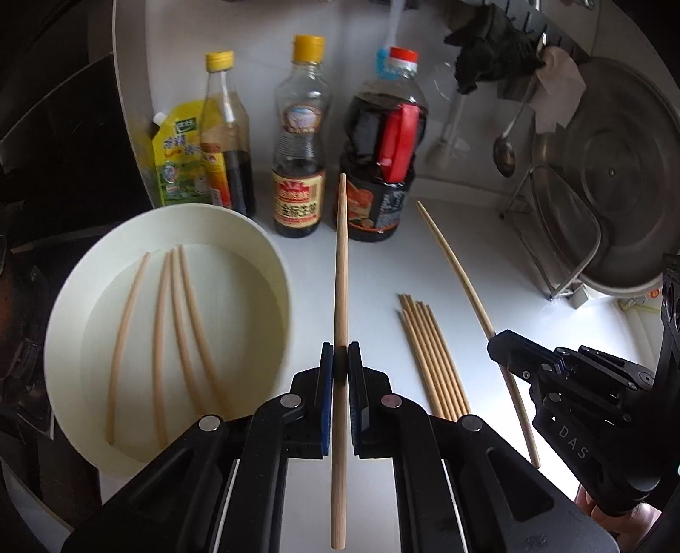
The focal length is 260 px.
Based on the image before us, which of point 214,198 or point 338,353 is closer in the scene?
point 338,353

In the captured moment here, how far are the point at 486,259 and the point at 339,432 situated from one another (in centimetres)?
38.5

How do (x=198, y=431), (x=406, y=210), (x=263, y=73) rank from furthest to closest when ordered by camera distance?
(x=406, y=210) → (x=263, y=73) → (x=198, y=431)

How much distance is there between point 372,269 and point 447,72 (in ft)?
1.093

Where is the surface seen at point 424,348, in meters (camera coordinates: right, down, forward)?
(0.095, 0.080, 0.276)

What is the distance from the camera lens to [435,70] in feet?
0.929

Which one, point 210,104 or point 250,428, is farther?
point 210,104

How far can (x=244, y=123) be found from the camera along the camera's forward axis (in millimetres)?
256

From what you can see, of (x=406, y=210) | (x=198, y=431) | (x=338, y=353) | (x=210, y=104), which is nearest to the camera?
(x=198, y=431)

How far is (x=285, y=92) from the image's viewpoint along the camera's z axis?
0.687 feet

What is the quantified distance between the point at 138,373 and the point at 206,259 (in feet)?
0.514

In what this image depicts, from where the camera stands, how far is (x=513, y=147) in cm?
37.0

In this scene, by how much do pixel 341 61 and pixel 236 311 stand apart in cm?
35.6

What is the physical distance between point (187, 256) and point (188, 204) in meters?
0.065

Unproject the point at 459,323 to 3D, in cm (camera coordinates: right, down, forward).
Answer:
(15.2, 6.0, 30.5)

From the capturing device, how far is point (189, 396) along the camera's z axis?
0.190 meters

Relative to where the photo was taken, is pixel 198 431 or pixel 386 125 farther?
pixel 386 125

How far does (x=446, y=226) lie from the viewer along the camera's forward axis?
0.422m

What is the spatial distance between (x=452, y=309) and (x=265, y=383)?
0.802 feet

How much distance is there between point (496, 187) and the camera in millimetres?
460

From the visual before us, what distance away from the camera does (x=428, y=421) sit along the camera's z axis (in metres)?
0.064

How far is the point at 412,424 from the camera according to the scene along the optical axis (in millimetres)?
64

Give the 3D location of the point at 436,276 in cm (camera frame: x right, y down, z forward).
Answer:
(13.5, 0.0, 34.8)
